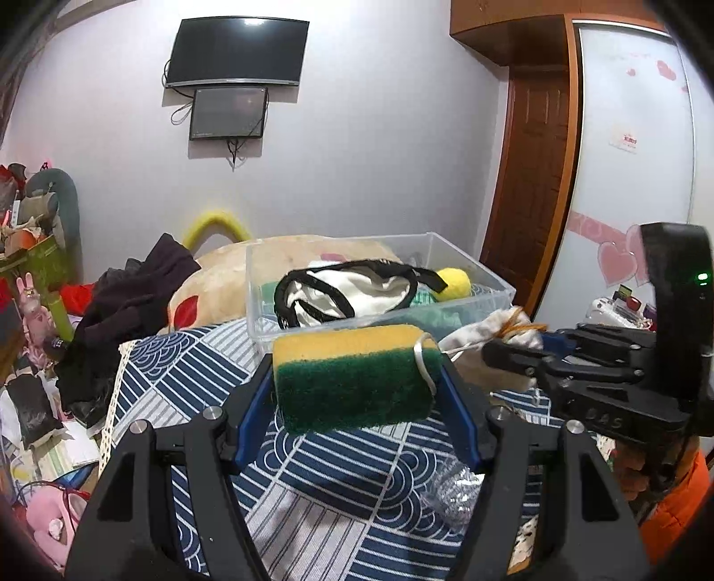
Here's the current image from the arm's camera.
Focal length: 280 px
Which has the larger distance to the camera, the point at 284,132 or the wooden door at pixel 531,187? wooden door at pixel 531,187
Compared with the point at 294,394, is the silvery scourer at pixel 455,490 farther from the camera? yep
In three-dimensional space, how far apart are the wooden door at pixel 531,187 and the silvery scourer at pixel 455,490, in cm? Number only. 216.5
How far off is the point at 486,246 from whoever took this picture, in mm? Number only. 2183
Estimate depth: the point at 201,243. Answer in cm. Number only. 134.2
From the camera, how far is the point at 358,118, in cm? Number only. 139.9
